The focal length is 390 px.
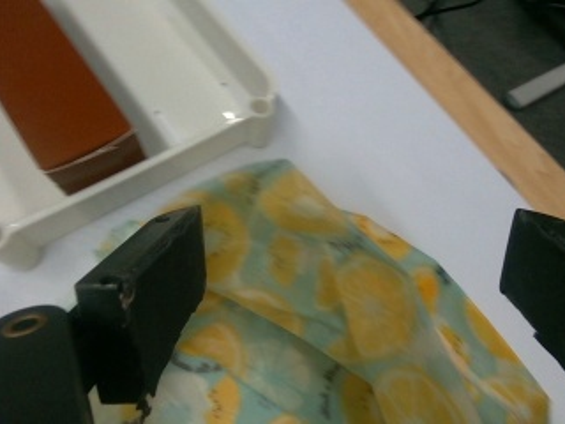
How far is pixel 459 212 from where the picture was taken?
11.27 inches

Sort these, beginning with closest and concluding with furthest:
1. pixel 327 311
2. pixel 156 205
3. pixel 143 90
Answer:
pixel 327 311 → pixel 156 205 → pixel 143 90

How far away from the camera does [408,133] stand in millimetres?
311

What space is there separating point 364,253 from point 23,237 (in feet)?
0.58

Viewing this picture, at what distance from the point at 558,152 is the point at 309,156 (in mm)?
1246

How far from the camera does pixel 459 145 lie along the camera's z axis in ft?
1.03

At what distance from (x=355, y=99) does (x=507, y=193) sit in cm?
14.7

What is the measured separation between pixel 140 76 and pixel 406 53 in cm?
25.1

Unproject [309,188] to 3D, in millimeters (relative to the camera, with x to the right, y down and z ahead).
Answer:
(14, -12, 187)

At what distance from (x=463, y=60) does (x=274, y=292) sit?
134.2 centimetres

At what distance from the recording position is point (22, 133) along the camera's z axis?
0.666ft

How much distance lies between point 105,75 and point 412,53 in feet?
0.92

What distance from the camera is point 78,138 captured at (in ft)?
0.67

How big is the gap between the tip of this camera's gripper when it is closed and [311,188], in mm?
79

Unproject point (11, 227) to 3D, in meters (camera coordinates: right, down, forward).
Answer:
(-0.134, 0.007, 0.201)

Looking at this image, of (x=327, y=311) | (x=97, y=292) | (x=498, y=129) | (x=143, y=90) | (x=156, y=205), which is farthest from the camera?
(x=498, y=129)

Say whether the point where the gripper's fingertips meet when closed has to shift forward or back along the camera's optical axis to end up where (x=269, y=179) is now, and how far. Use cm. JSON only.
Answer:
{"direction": "forward", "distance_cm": 8.2}

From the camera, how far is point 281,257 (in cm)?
21.9

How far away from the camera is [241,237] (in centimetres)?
21.8

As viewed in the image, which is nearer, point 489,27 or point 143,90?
point 143,90

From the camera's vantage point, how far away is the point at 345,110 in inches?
12.29

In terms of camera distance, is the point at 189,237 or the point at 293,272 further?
the point at 293,272

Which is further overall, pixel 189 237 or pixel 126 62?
pixel 126 62

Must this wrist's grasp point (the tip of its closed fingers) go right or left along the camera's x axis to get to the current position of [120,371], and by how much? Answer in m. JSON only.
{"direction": "left", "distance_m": 0.046}

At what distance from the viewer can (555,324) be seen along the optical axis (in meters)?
0.07

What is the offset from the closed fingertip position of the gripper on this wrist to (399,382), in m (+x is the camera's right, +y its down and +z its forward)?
(0.036, 0.072, 0.061)

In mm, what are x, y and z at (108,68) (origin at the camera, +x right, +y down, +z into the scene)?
(-128, -107, 296)
